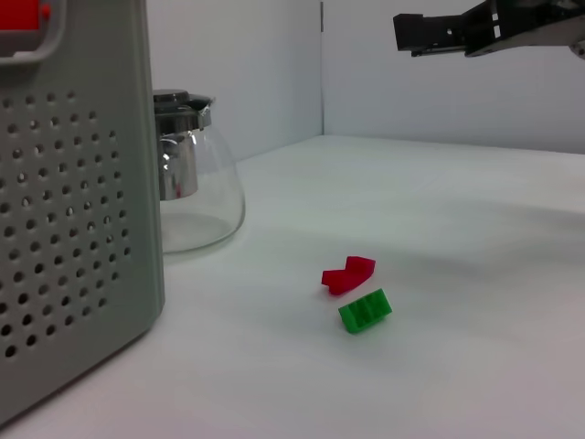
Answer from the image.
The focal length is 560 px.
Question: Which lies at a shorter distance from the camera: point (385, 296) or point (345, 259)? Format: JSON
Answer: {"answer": "point (385, 296)"}

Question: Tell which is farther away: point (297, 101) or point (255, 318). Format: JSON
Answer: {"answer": "point (297, 101)"}

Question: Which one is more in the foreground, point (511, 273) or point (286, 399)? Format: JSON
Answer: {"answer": "point (286, 399)"}

